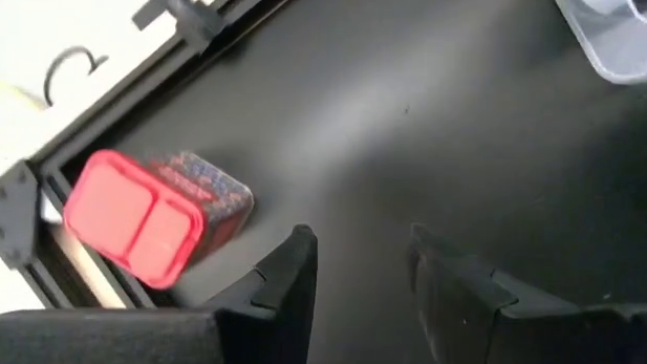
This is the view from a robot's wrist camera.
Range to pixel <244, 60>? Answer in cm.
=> 24.0 cm
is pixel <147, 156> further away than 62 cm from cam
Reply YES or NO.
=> NO
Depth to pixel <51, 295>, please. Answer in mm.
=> 254 mm
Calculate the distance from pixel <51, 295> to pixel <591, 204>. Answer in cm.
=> 38.7 cm
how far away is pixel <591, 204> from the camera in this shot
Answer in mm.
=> 218 mm
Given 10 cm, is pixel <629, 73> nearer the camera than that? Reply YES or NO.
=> NO
